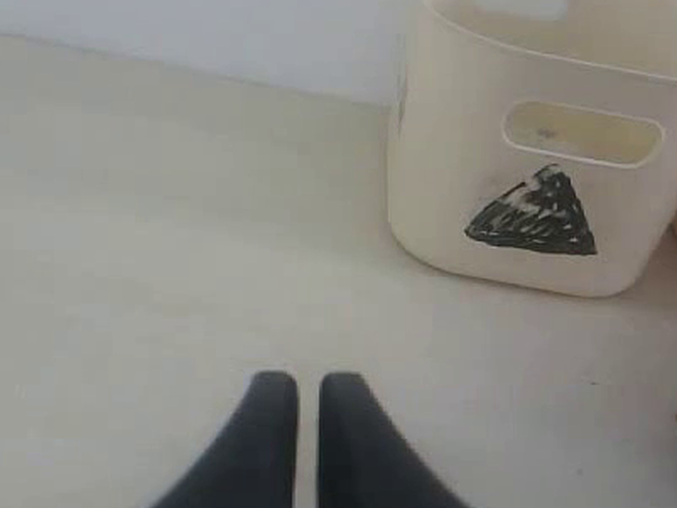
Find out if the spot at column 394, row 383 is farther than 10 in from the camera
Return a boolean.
true

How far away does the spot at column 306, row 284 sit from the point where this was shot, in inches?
~18.1 in

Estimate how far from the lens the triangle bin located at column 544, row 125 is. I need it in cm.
~46.4 cm

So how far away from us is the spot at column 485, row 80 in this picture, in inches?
~16.1 in

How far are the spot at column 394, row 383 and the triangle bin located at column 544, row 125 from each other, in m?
~0.171 m

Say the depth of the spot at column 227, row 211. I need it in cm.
~51.0 cm

